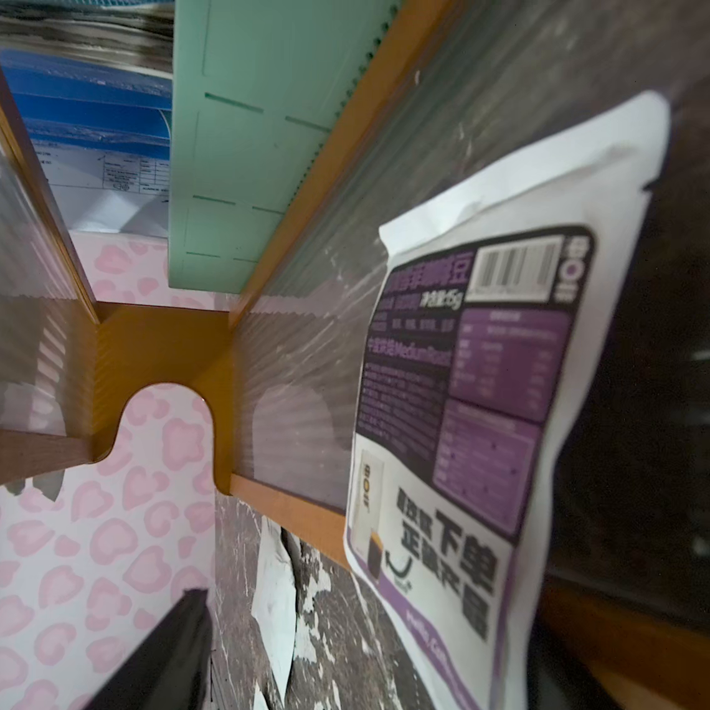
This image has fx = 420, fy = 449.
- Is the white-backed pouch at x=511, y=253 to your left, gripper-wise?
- No.
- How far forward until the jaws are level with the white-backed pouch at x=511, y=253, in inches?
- 0.9 in.
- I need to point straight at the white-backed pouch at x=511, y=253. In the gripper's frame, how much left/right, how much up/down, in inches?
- Right 1.3 in, then up 2.8 in.
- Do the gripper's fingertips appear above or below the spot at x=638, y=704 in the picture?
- Above.
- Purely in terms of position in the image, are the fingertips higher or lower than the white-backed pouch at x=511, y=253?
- Lower.
